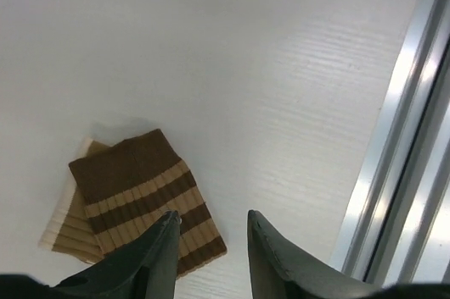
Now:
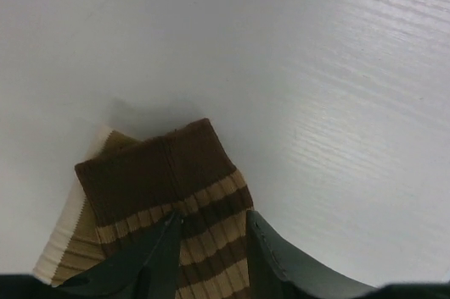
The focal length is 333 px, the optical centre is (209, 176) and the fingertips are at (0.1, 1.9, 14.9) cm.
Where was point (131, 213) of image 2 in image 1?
[110, 195]
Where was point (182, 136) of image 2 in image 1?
[143, 141]
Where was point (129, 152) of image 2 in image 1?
[106, 152]
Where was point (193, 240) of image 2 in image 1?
[155, 213]
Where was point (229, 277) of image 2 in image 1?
[186, 241]
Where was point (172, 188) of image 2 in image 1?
[138, 175]
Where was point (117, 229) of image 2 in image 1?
[100, 206]
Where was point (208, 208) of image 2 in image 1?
[164, 189]
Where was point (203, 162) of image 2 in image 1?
[156, 154]
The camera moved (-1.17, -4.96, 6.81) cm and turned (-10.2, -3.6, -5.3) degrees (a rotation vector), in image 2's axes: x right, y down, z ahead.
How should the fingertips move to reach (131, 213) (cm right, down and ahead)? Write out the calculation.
Same point in image 1: (110, 195)
Lens distortion: small
With the camera's turn undone = (110, 195) rotated by (10.2, 3.6, 5.3) degrees = (133, 128)
Shift in y = 128 - 213 = -85 px
Pixels from centre = 128 - 176 = -48 px
Depth = (focal length × move down - pixels from centre × move ahead) / shift = (333 × (-4.96) - (-48) × 6.81) / (-85) = (-1651.68 - (-326.88)) / (-85) = -1324.8 / (-85) = 15.6 cm
Right of the camera = (x - centre x) × depth / focal length = (131 - 209) × 15.6 / 333 = -3.7 cm
Down from the camera = (y - centre y) × depth / focal length = (213 - 176) × 15.6 / 333 = 1.7 cm
From the fingertips = (right, down, depth) - fingertips = (-3.7, 1.7, 15.6) - (0.1, 1.9, 14.9) = (-3.8, -0.2, 0.7) cm
Would the fingertips close on that exact spot? maybe
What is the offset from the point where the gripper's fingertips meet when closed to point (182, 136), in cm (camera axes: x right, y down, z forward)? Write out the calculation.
Same point in image 1: (143, 141)
Lens distortion: small
With the camera's turn undone = (143, 141) rotated by (10.2, 3.6, 5.3) degrees = (169, 75)
Shift in y = 75 - 136 = -61 px
Pixels from centre = 75 - 176 = -101 px
Depth = (focal length × move down - pixels from centre × move ahead) / shift = (333 × (-4.96) - (-101) × 6.81) / (-61) = (-1651.68 - (-687.81)) / (-61) = -963.87 / (-61) = 15.8 cm
Right of the camera = (x - centre x) × depth / focal length = (182 - 209) × 15.8 / 333 = -1.3 cm
Down from the camera = (y - centre y) × depth / focal length = (136 - 176) × 15.8 / 333 = -1.9 cm
From the fingertips = (right, down, depth) - fingertips = (-1.3, -1.9, 15.8) - (0.1, 1.9, 14.9) = (-1.4, -3.8, 0.9) cm
Would the fingertips close on that exact spot? no
